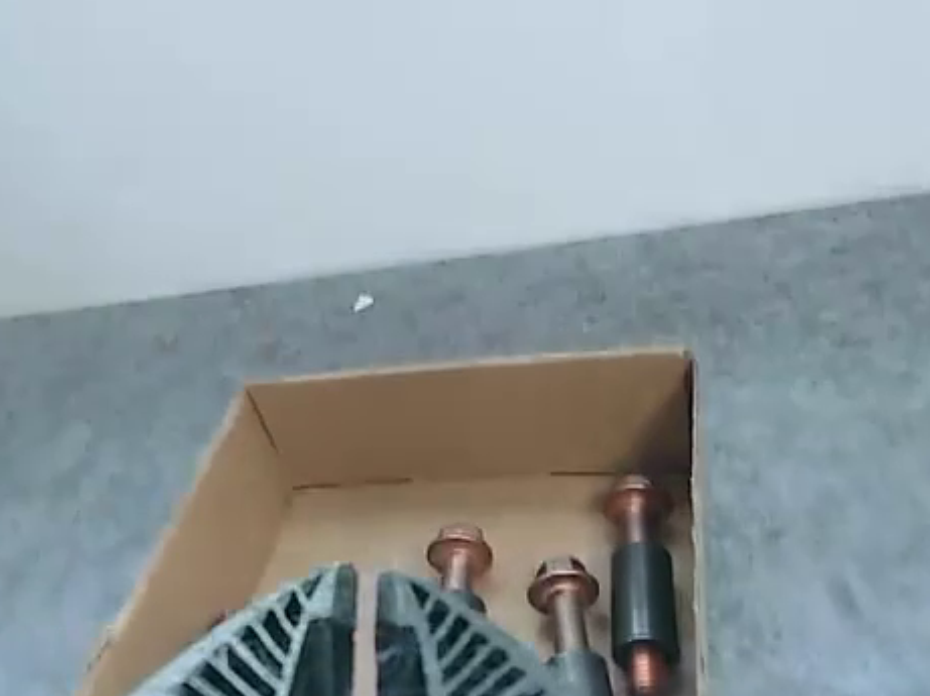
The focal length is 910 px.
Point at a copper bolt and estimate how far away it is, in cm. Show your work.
Position in the image: (460, 555)
Endpoints: (445, 528), (473, 579)
Size in pixels = sqrt((473 - 445)^2 + (579 - 528)^2) = 58 px
Real size ≈ 1.8 cm
Distance = focal length * real size / size in pixels = 910 * 1.8 / 58 = 28.2 cm
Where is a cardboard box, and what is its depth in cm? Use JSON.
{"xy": [327, 467], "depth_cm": 34.0}
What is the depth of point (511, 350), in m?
0.386
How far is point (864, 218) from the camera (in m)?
0.388
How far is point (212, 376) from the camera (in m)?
0.431
